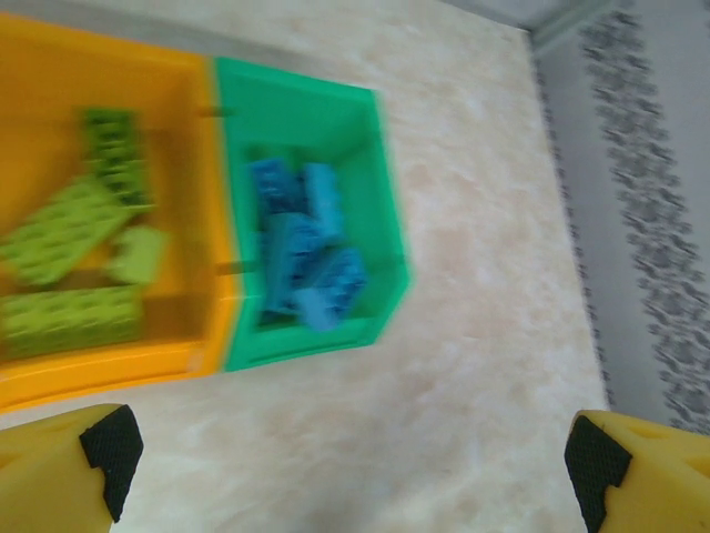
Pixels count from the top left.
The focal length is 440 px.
The depth at the blue lego at (324,300) is 10.8 inches.
The true length of the green lego at (141,243), not its pixel size, is 1.3 inches.
The depth at the green lego at (141,243) is 9.9 inches.
